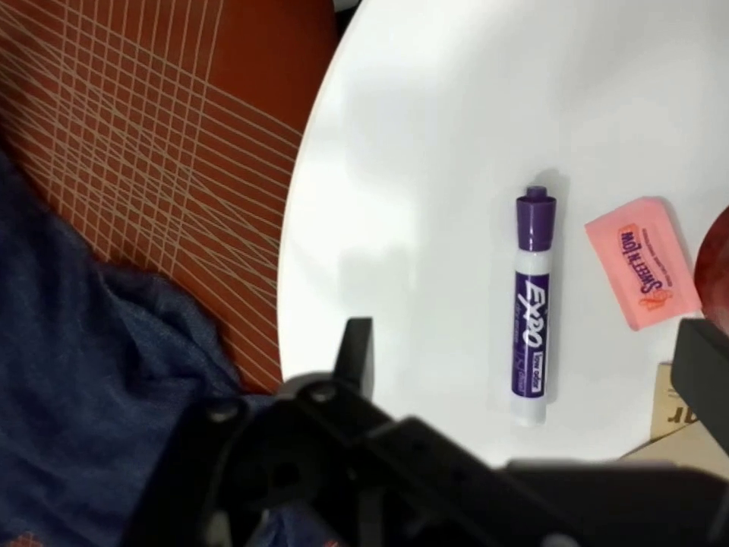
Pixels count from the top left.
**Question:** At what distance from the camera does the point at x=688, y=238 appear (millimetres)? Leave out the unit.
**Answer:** 249

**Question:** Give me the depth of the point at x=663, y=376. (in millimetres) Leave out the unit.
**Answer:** 274

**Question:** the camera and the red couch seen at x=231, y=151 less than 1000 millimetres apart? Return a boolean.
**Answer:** true

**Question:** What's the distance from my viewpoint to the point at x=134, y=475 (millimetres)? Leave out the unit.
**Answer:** 600

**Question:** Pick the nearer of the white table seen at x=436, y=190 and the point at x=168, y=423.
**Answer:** white table seen at x=436, y=190

